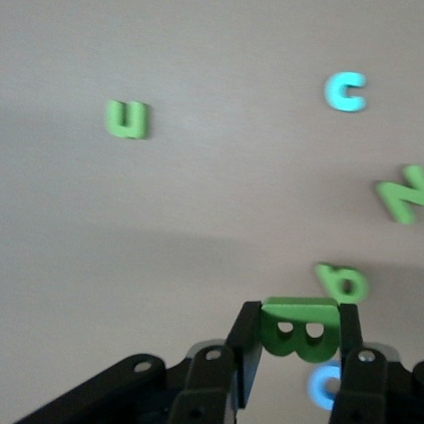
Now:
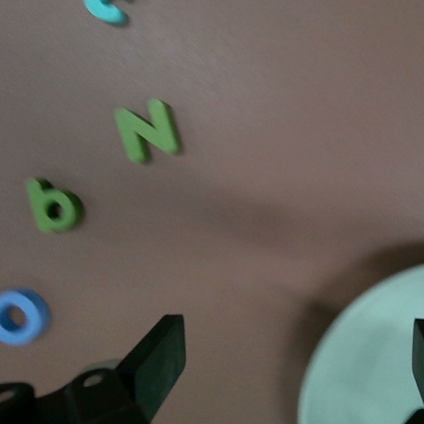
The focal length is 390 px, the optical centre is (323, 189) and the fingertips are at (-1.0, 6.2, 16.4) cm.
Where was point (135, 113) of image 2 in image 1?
[395, 182]
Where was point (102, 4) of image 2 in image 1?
[344, 97]
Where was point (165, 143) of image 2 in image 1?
out of view
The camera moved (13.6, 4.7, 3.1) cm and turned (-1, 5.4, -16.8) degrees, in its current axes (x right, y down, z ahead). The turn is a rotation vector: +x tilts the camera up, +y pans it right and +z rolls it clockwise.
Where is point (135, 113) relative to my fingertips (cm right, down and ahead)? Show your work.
Match in image 1: (395, 182)
Lens distortion: small
With the camera's turn undone = (395, 182) rotated by (1, -5.4, 16.8) degrees = (358, 191)
Disparity in x = 358 - 135 = 223 px
Pixels from centre = 358 - 323 = 35 px
Depth = (focal length × move right - pixels from centre × move ahead) / disparity = (390 × 13.6 - 35 × 3.1) / 223 = (5304 - 108.5) / 223 = 5195.5 / 223 = 23.3 cm
Right of the camera = (x - centre x) × depth / focal length = (135 - 323) × 23.3 / 390 = -11.2 cm
Down from the camera = (y - centre y) × depth / focal length = (113 - 189) × 23.3 / 390 = -4.5 cm
Offset = (right, down, depth) - fingertips = (-11.2, -4.5, 23.3) - (-1.0, 6.2, 16.4) = (-10.2, -10.7, 6.9) cm
Between the fingers? no
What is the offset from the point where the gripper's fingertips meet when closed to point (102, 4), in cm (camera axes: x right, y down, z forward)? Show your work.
Match in image 1: (344, 97)
Lens distortion: small
With the camera's turn undone = (344, 97) rotated by (1, -5.4, 16.8) degrees = (334, 95)
Disparity in x = 334 - 102 = 232 px
Pixels from centre = 334 - 323 = 11 px
Depth = (focal length × move right - pixels from centre × move ahead) / disparity = (390 × 13.6 - 11 × 3.1) / 232 = (5304 - 34.1) / 232 = 5269.9 / 232 = 22.7 cm
Right of the camera ≈ -13.0 cm
Down from the camera ≈ -10.9 cm
Offset = (right, down, depth) - fingertips = (-13.0, -10.9, 22.7) - (-1.0, 6.2, 16.4) = (-12.0, -17.1, 6.3) cm
Between the fingers? no
